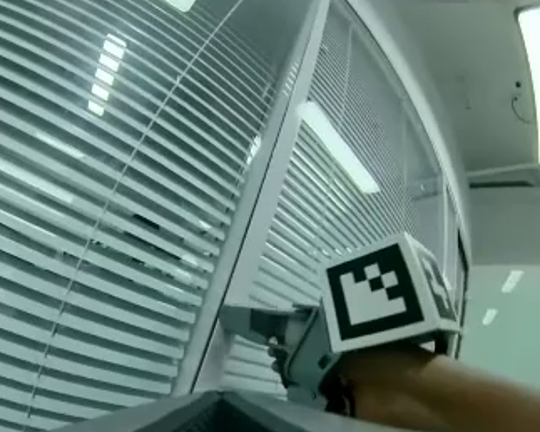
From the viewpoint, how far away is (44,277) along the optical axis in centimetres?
17.4

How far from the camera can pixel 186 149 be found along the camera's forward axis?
1.037 ft

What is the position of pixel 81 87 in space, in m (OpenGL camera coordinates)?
(-0.200, 0.155, -0.230)

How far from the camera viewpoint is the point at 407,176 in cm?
93.2

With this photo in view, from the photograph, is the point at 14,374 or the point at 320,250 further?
the point at 320,250

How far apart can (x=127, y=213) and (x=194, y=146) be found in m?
0.126

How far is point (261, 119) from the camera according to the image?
0.421m

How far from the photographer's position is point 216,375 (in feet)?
0.811

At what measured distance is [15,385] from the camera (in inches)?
4.89

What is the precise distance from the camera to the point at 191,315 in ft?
0.901

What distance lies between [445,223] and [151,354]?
147.5 centimetres

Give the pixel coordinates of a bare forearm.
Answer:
(475, 399)

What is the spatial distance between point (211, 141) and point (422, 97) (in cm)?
152.3

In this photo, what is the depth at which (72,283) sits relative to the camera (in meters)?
0.192

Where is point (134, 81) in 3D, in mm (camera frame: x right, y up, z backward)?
(-159, 176, -279)

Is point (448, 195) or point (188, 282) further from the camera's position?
point (448, 195)

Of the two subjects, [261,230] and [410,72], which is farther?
[410,72]

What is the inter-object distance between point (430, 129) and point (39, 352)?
69.45 inches
